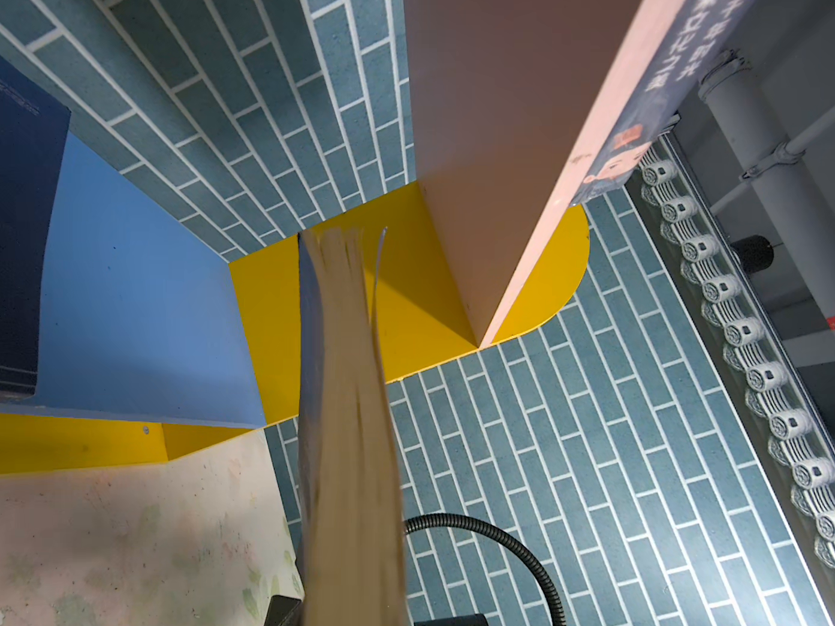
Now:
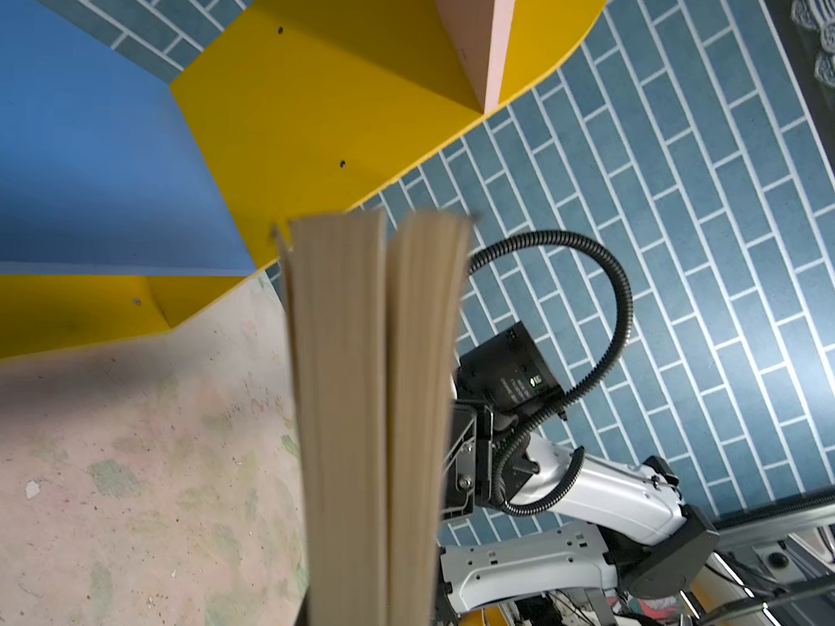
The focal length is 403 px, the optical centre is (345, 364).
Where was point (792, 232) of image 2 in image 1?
[722, 478]
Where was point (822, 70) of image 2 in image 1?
[729, 356]
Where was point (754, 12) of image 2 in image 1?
[674, 304]
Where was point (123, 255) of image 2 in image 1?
[169, 407]
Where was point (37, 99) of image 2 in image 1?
[140, 275]
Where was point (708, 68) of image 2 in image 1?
[645, 334]
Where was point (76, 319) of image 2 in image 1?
[89, 441]
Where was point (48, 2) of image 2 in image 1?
[151, 184]
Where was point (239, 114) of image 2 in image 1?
[281, 296]
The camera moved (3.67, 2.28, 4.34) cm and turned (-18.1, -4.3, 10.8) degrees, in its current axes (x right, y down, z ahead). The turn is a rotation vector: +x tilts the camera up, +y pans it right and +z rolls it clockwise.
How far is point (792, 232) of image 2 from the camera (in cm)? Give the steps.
Same point in image 1: (722, 478)
Lens distortion: small, but non-square pixels can throw off triangulation
Depth: about 59.3 cm
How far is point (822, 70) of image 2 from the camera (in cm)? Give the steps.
Same point in image 1: (729, 356)
Lens distortion: small, but non-square pixels can throw off triangulation
Depth: about 54.7 cm
